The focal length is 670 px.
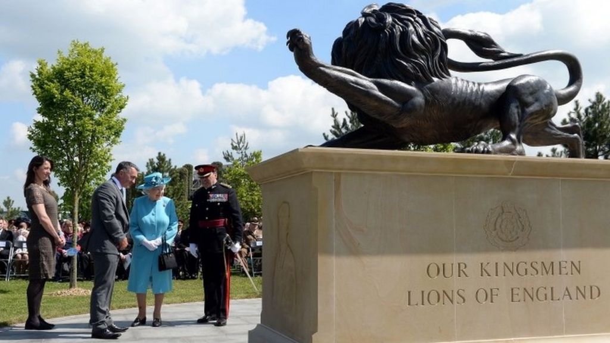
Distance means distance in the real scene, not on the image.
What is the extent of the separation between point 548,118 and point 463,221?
154 centimetres

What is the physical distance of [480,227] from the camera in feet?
16.2

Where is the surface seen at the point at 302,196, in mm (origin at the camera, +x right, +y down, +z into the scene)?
(-15, 173, 4688)

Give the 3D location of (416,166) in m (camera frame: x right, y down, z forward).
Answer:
(0.78, -0.04, 4.70)

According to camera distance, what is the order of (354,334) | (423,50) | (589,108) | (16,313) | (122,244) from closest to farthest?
(354,334) → (423,50) → (122,244) → (16,313) → (589,108)

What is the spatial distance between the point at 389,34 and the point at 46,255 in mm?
4971

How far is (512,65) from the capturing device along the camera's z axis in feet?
20.0

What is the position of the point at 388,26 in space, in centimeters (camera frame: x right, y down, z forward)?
(68, -118, 548)

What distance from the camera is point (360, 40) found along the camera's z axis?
5.59 metres

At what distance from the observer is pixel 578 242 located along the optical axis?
521cm

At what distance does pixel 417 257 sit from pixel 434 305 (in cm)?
36

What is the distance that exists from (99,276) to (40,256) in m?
1.01

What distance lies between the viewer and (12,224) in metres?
20.5

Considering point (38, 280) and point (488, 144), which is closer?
point (488, 144)

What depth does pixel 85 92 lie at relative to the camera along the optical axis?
13.2m

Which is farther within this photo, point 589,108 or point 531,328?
point 589,108

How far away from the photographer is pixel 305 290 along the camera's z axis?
4.61m

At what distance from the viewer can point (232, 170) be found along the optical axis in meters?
44.9

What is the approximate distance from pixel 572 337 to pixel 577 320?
5.6 inches

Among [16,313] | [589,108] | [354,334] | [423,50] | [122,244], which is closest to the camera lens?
[354,334]

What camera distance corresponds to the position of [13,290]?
13.6m

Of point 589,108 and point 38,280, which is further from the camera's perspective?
point 589,108

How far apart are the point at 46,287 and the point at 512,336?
12.1 meters
